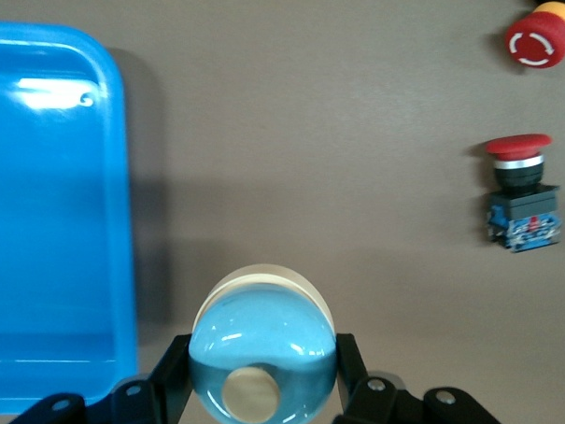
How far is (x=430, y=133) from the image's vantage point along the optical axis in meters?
0.261

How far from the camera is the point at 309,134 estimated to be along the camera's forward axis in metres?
0.259

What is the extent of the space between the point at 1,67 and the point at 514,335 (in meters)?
0.431

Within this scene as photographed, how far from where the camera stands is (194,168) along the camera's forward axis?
26.2 cm

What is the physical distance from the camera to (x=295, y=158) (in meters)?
0.262

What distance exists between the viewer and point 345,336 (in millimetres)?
148

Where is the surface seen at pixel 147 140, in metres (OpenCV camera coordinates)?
(-0.096, -0.051, 0.257)

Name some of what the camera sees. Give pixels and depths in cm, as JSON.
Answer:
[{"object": "blue bell", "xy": [262, 365], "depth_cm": 12.1}]

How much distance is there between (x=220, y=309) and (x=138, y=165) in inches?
6.58

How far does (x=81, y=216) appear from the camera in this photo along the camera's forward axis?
0.868 ft

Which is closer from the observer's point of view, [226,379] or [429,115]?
[226,379]

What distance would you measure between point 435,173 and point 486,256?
80 millimetres

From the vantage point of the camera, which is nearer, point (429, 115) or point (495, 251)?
point (429, 115)

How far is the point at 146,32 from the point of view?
245 millimetres

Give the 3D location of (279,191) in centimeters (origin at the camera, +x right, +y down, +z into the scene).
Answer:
(-0.2, -1.5, 26.6)

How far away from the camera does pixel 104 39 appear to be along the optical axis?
245 mm

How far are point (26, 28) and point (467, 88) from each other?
28.4 cm

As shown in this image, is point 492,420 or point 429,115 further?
point 429,115
